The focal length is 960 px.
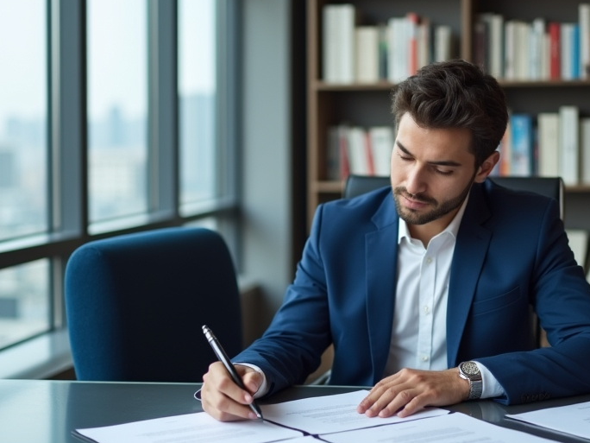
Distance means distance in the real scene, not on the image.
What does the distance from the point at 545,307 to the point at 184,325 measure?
2.56 feet

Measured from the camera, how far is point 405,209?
2.02 meters

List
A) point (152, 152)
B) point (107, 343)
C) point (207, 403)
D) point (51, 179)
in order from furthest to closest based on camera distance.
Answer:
point (152, 152) → point (51, 179) → point (107, 343) → point (207, 403)

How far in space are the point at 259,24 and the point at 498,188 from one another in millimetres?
2555

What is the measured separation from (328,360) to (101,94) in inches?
61.5

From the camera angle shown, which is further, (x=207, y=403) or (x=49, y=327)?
(x=49, y=327)

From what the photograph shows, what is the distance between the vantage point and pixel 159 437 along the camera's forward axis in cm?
138

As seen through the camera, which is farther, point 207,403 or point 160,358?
point 160,358

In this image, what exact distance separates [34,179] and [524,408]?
1994 mm

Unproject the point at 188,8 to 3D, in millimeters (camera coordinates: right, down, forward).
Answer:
(-464, -930, 4213)

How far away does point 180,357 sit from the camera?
83.4 inches

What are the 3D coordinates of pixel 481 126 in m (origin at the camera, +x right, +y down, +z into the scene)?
(0.39, -0.20, 2.02)

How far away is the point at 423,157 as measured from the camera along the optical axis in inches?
78.6

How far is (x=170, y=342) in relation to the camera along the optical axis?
2096mm

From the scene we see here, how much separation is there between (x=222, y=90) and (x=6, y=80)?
1.77 metres

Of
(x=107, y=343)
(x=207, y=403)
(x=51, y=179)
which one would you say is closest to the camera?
(x=207, y=403)

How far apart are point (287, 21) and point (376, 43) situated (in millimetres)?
500

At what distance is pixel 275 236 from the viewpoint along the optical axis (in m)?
4.58

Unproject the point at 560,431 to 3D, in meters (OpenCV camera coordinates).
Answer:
(0.39, 0.31, 1.41)

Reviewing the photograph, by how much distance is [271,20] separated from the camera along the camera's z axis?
4.55 m

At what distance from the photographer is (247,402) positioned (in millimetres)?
1471

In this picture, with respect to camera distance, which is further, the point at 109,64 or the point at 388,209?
the point at 109,64

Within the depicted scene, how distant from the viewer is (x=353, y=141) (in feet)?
14.3
